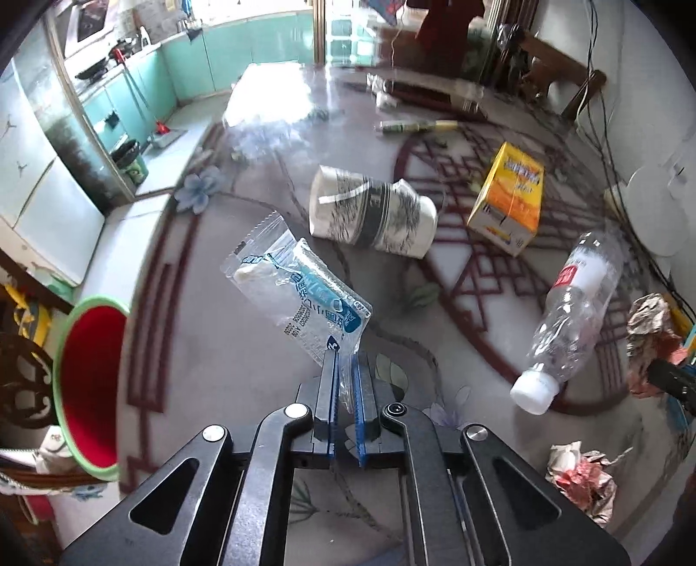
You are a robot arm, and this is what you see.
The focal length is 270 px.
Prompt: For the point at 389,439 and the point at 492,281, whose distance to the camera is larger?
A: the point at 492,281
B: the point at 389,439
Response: A

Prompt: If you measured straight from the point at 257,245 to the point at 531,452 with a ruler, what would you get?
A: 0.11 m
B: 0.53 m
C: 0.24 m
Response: C

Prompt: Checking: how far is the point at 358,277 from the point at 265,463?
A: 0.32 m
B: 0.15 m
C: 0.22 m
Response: B

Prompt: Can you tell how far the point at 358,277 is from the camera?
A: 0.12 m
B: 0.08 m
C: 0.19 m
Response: C

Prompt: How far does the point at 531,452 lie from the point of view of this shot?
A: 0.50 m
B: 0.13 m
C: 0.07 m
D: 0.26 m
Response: B

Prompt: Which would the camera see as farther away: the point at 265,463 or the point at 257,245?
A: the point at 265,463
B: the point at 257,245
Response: B

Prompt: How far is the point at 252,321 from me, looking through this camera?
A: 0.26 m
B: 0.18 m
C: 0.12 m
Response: B

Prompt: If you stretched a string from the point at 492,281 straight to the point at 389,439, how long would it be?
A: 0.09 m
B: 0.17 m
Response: B

